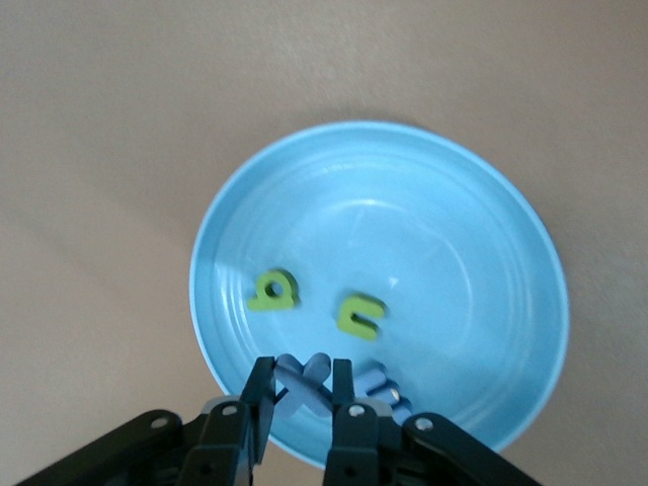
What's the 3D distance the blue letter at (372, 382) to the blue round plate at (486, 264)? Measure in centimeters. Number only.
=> 9.5
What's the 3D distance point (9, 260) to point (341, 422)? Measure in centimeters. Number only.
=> 31.1
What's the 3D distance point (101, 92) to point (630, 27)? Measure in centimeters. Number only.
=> 28.6
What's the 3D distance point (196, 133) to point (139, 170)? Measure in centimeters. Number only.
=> 4.9
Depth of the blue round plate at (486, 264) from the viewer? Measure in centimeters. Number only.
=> 20.2
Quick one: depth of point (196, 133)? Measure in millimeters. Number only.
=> 236
